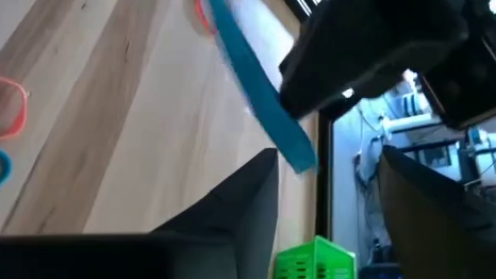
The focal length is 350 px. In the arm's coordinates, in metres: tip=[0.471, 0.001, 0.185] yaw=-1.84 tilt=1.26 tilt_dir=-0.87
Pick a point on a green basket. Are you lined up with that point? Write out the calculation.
Green basket: at (307, 276)
Where the gripper would land if lowered straight down: (21, 220)
Error right in the image ≈ 0.250 m
Error up in the image ≈ -0.013 m
Image right, in the arm's axes = (cos(yaw), sin(yaw)) = (cos(-1.84), sin(-1.84)) = (-0.266, -0.964)
Image up, in the arm's axes = (-sin(yaw), cos(yaw)) = (0.964, -0.266)
Move = error right · image right + error up · image up = 0.250 · (-0.266, -0.964) + (-0.013) · (0.964, -0.266) = (-0.079, -0.238) m
Target = tip + move = (0.471, 0.001) + (-0.079, -0.238) = (0.392, -0.237) m
Distance to move = √((-0.079)² + (-0.238)²) = 0.251 m
Lined up (within 0.02 m)? 0.251 ≥ 0.02, so no
